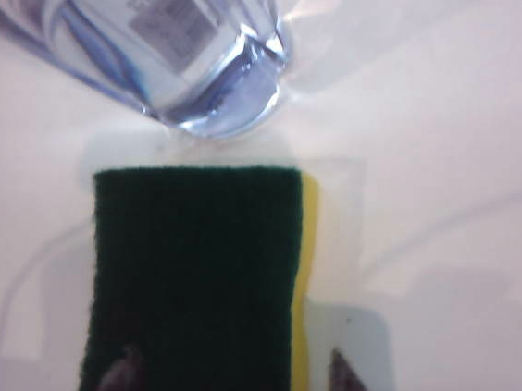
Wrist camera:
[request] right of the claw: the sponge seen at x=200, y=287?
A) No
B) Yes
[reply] A)
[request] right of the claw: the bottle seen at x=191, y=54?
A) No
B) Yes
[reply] A)
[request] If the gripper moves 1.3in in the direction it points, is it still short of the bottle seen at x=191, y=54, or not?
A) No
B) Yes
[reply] B)
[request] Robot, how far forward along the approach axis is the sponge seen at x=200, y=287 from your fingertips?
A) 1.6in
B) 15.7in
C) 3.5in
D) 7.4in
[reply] A)
